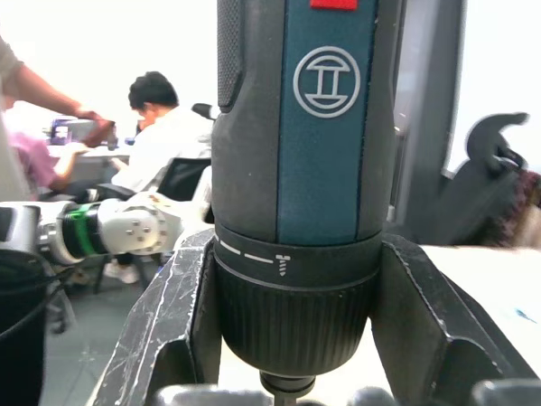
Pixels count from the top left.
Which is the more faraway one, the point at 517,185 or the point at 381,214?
The point at 517,185.
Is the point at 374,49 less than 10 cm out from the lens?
Yes.
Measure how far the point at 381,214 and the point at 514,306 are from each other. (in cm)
61 cm.
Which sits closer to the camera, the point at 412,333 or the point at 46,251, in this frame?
The point at 412,333.
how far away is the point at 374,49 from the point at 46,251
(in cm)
43 cm.
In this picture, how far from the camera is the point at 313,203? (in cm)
7 cm.
